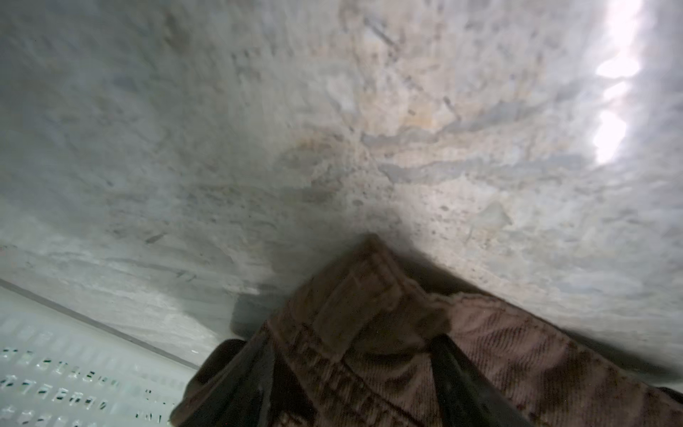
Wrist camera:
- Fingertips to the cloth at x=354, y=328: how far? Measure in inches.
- The gap is 0.6 inches.
